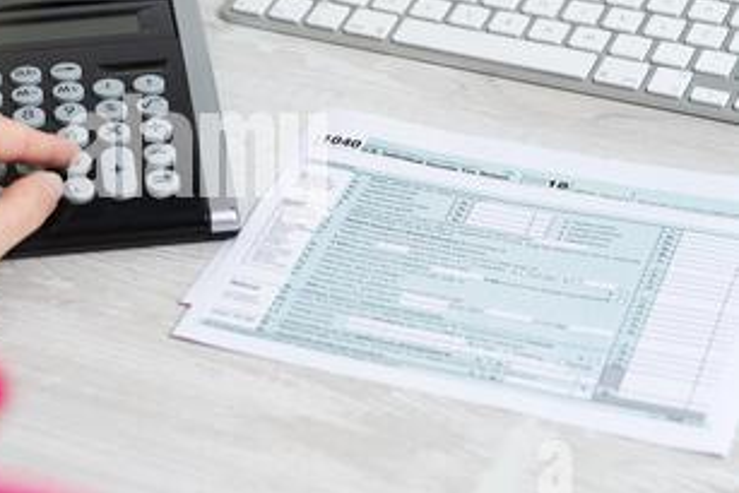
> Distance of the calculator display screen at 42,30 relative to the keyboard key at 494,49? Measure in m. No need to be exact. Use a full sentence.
The vector from the keyboard key at 494,49 to the calculator display screen at 42,30 has a length of 0.20 meters.
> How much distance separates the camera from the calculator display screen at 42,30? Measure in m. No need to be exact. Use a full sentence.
The z-distance from the camera to the calculator display screen at 42,30 is 1.20 meters.
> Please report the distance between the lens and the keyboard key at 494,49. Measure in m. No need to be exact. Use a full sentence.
Looking through the camera, the keyboard key at 494,49 is about 1.19 meters away.
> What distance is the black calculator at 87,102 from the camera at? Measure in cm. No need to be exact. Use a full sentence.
The black calculator at 87,102 appears at a camera distance of 115 centimeters.
